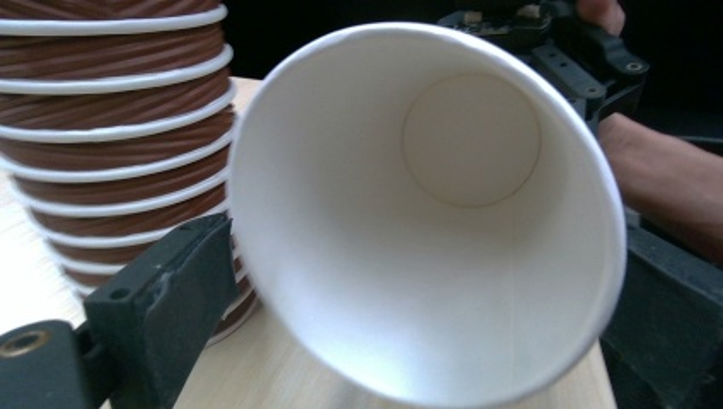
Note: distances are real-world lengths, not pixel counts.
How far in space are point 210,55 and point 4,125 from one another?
66mm

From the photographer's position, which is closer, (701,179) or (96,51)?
(96,51)

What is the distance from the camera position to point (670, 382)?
62 millimetres

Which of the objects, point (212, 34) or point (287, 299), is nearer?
point (287, 299)

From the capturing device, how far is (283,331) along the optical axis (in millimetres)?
192

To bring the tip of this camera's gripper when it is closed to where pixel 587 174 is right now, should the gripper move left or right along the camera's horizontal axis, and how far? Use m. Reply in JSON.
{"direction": "right", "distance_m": 0.028}

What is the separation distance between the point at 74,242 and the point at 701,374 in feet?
0.58

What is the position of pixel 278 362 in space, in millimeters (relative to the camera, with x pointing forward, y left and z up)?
(178, 40, -76)

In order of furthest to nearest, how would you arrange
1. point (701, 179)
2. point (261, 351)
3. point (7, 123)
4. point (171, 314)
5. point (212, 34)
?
1. point (701, 179)
2. point (261, 351)
3. point (212, 34)
4. point (7, 123)
5. point (171, 314)

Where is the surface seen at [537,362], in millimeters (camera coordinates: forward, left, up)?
(74, -36, -32)

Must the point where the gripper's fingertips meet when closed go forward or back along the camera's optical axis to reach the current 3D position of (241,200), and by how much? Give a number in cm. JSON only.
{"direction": "back", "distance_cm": 2.2}

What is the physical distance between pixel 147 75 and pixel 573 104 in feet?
0.49

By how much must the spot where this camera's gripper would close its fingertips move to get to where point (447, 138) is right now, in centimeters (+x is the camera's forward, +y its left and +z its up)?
(1.9, -2.1, 3.1)

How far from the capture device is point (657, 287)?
0.209 feet

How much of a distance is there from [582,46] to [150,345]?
0.650 feet

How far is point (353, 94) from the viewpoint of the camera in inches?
3.69

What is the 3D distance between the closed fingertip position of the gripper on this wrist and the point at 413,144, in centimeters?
3.8

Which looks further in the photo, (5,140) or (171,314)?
(5,140)

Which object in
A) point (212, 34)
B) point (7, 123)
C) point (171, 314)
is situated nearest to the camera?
point (171, 314)

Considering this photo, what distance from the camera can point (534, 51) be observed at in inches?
6.77

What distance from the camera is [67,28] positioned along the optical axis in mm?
99

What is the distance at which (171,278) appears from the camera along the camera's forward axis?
0.224 ft

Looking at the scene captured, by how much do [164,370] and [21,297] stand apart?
204mm

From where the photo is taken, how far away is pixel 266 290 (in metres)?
0.10

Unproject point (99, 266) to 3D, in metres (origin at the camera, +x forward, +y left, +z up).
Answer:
(0.142, 0.101, -0.024)

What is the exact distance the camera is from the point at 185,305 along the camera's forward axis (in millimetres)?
73

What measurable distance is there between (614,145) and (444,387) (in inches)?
9.06
